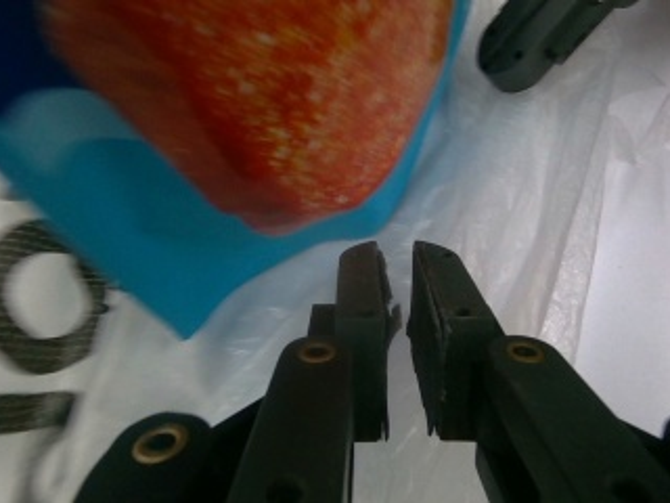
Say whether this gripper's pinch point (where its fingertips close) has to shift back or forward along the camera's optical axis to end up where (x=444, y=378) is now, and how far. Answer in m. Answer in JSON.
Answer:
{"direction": "back", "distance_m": 0.038}

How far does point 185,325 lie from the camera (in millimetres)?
122

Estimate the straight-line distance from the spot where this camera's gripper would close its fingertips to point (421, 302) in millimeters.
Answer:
24

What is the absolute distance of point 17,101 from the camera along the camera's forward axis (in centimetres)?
6.2

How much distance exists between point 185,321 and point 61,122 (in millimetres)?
65

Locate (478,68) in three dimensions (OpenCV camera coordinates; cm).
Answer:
(5.7, -7.2, 17.6)

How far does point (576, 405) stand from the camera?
0.189ft

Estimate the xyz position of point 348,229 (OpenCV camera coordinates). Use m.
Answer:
(0.004, -0.006, 0.129)

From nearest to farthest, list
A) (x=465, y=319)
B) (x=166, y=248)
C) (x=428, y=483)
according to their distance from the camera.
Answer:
1. (x=465, y=319)
2. (x=166, y=248)
3. (x=428, y=483)

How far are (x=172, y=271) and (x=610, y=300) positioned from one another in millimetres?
130

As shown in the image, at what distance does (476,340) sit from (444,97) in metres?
0.12

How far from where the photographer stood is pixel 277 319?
4.73 inches

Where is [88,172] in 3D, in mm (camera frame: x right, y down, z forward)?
(-40, -13, 74)

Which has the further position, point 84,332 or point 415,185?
point 415,185

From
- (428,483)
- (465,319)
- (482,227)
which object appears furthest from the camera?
(482,227)

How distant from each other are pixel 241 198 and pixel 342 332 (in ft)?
0.13

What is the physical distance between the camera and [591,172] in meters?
0.16

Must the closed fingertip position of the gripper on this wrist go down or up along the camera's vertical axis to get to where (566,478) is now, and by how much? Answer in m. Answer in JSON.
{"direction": "down", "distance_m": 0.018}

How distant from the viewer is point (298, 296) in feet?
0.40

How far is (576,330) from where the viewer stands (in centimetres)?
13.6

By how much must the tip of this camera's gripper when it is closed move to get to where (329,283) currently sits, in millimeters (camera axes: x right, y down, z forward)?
(-16, 2, 13)

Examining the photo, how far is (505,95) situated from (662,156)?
2.48 inches

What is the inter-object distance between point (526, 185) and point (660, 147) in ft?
0.20

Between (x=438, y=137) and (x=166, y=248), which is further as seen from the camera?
(x=438, y=137)

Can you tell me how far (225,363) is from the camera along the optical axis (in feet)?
0.38

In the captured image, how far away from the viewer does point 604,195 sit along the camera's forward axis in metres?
0.16
